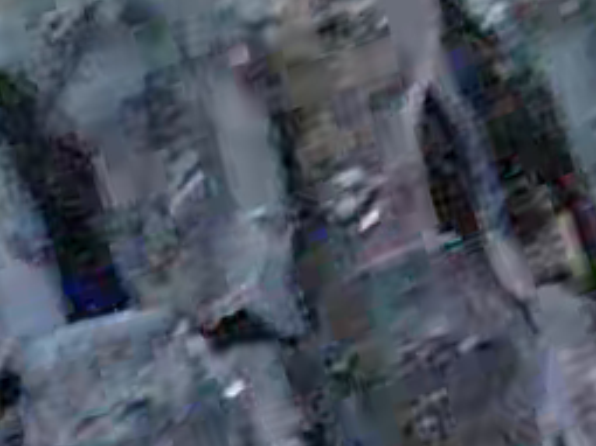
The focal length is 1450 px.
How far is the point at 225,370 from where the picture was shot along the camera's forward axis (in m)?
0.626

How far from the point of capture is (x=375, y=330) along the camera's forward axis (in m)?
0.653

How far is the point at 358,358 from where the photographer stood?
642mm

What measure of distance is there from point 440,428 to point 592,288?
10.6 centimetres

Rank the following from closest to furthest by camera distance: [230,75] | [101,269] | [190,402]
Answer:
[190,402]
[101,269]
[230,75]

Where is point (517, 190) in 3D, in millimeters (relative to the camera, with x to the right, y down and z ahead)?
(104, -15, 705)

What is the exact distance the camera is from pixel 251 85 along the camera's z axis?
753 millimetres

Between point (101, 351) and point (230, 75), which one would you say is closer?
point (101, 351)

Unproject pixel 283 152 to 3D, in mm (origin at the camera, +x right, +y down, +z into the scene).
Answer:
(-7, -35, 730)

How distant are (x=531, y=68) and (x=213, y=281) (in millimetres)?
204

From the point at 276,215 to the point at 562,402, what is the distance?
0.169 m

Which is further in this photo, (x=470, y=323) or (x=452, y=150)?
(x=452, y=150)

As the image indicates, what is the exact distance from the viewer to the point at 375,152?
727 millimetres

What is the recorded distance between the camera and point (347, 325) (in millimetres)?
657

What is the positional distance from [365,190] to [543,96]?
10.5cm

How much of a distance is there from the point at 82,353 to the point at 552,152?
24.9 cm

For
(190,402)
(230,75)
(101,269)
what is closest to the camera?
(190,402)

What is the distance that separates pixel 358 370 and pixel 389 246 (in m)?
0.076

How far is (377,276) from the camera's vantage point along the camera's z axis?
677mm

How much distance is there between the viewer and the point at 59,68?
0.745m

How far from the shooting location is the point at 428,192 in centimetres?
70.7

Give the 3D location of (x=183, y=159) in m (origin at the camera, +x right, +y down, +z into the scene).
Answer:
(-0.057, -0.032, 0.727)

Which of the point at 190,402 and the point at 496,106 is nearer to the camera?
the point at 190,402
